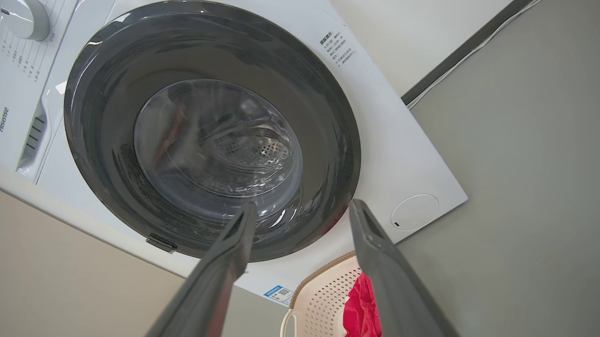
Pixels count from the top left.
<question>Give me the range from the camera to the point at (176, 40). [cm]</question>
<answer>It's about 29.0 cm away.</answer>
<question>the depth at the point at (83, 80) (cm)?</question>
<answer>Roughly 30.4 cm from the viewpoint.</answer>
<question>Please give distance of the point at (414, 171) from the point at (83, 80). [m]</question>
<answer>I get 0.567 m.</answer>
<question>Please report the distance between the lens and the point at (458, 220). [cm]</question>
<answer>Estimated at 51.6 cm.</answer>
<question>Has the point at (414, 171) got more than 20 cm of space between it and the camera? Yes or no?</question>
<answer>yes</answer>
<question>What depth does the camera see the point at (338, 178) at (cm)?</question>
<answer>About 41.9 cm.</answer>
